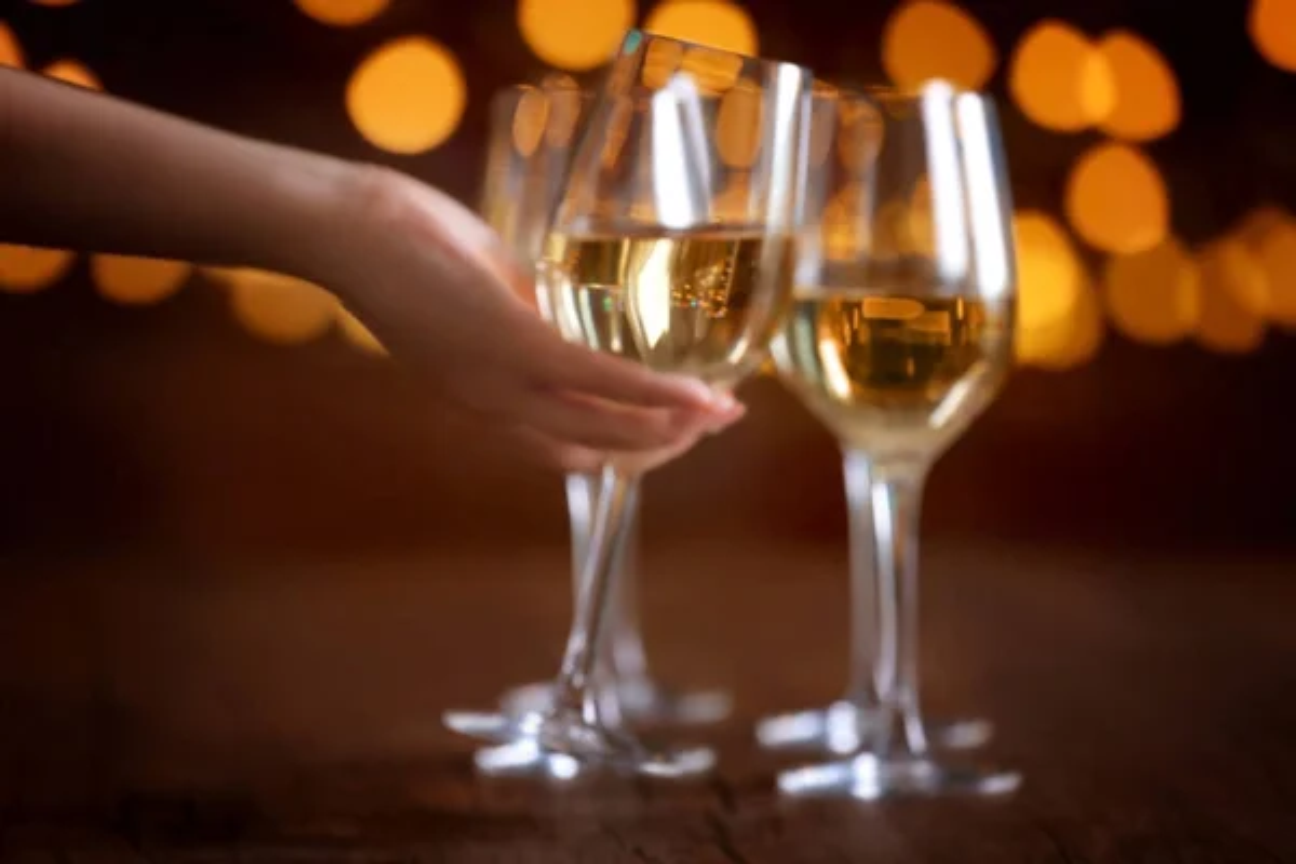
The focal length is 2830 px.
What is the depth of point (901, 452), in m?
0.848
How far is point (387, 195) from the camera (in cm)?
81.3
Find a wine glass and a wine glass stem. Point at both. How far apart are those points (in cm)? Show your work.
Wine glass: pixel (662, 303), depth ≈ 77.9 cm
Wine glass stem: pixel (899, 603), depth ≈ 84.5 cm
Difference across the image ≈ 11.2 cm
Depth difference = 84.5 - 77.9 = 6.6 cm
Straight-line distance = √(difference across the image² + depth difference²) = √(11.2² + 6.6²) = 13.0 cm
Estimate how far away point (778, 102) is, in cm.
79.8
